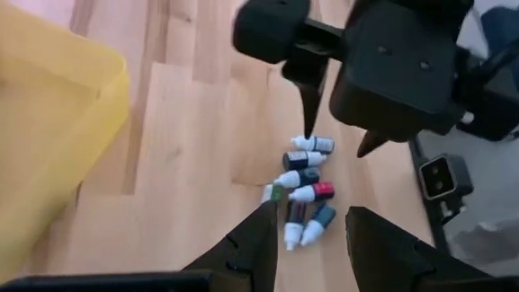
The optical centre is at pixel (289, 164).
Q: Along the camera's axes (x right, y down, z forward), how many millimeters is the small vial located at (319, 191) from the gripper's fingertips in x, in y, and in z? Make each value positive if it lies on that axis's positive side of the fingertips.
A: [21, 9, 190]
